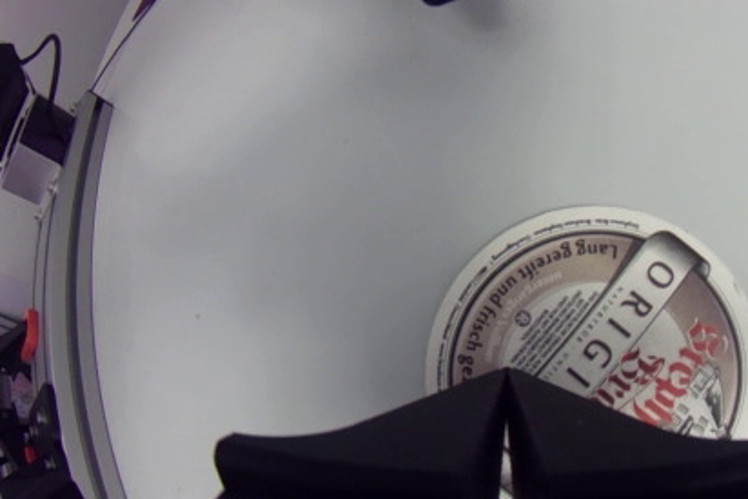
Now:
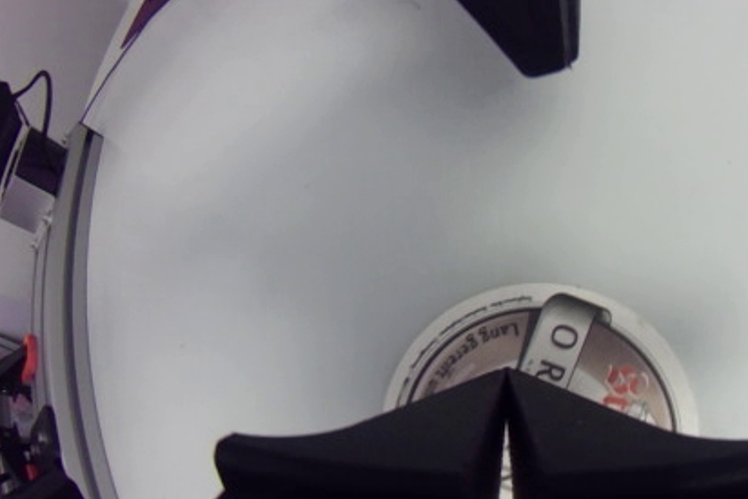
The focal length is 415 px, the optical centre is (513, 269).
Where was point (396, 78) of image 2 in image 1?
[445, 33]
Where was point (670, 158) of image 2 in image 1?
[737, 125]
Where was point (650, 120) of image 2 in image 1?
[715, 87]
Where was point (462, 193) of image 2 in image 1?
[524, 149]
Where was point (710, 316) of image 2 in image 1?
out of view
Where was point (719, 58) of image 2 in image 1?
out of view
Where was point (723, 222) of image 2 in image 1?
out of view
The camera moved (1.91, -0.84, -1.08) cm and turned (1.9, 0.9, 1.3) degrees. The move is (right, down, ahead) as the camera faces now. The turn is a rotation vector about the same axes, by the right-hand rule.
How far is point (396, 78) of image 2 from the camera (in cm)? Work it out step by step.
Same point in image 1: (445, 33)
Lens distortion: too large to triangulate
Depth by eye ≈ 16.7 cm
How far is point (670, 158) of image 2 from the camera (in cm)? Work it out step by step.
Same point in image 1: (737, 125)
Lens distortion: too large to triangulate
Depth by eye ≈ 13.7 cm
